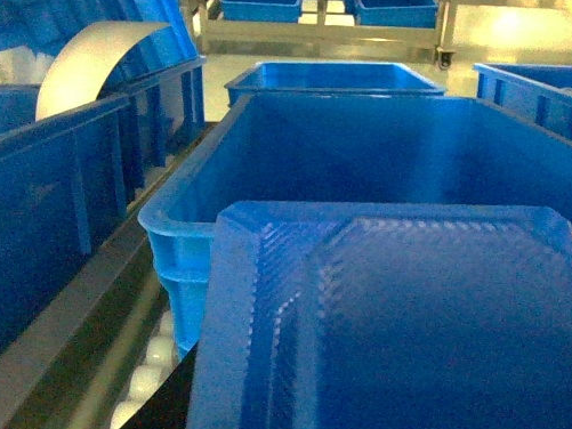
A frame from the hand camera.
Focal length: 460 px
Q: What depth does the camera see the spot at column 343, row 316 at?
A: about 7.1 cm
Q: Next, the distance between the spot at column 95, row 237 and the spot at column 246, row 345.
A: about 50.9 cm
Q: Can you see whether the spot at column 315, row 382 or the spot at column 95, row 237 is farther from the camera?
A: the spot at column 95, row 237
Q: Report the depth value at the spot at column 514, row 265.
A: about 7.6 cm
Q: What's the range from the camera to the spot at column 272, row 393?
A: about 6.8 cm
